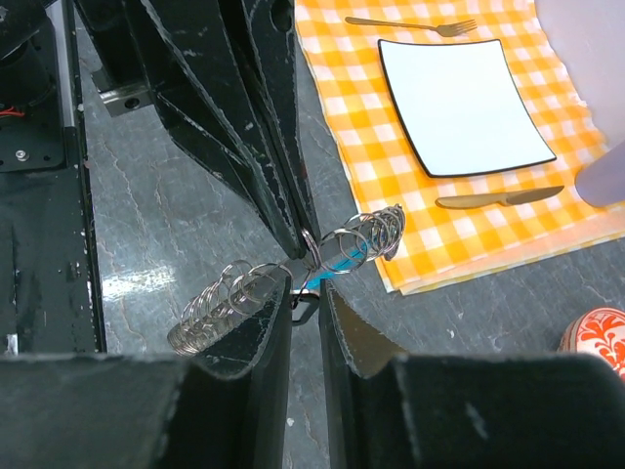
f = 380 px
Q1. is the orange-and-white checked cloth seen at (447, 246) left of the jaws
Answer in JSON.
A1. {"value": false}

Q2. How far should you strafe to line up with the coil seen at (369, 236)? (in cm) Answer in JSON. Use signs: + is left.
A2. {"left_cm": -2.8}

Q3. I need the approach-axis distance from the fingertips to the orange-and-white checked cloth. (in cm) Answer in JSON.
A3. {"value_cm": 20.7}

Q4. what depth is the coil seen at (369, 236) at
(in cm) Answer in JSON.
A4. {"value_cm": 16.7}

